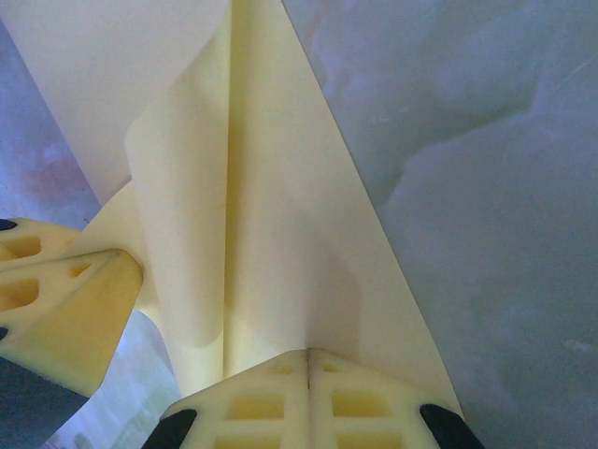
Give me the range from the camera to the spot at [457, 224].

The spot at [457, 224] is at a depth of 6.0 centimetres.

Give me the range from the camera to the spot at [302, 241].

The spot at [302, 241] is at a depth of 8.1 centimetres.

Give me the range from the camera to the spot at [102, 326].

The spot at [102, 326] is at a depth of 10.2 centimetres.

